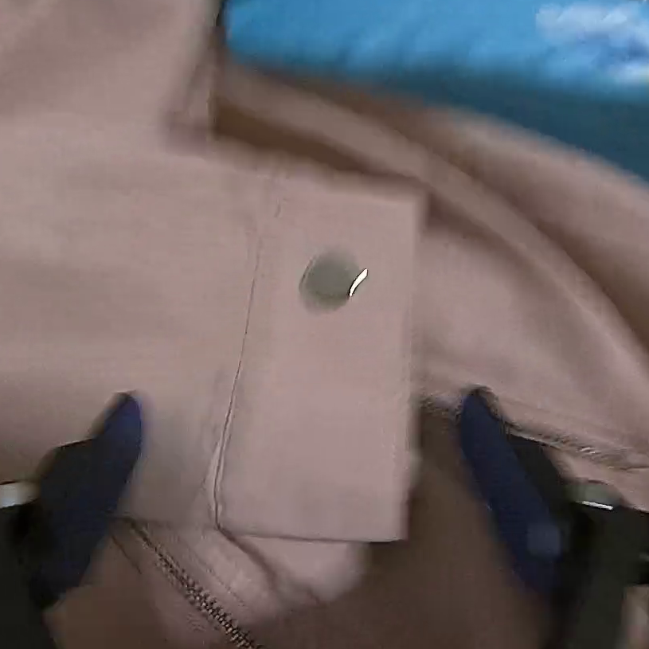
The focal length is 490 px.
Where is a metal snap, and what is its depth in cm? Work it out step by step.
Location: (330, 283)
Edges: (314, 305), (346, 258)
Apparent size = √((346 − 314)² + (305 − 258)²) = 57 px
Actual size ≈ 2.0 cm
Depth = focal length × actual size / apparent size = 490 × 2.0 / 57 = 17.2 cm
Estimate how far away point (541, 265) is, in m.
0.156
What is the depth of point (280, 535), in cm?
12.6
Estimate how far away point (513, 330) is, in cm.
15.3
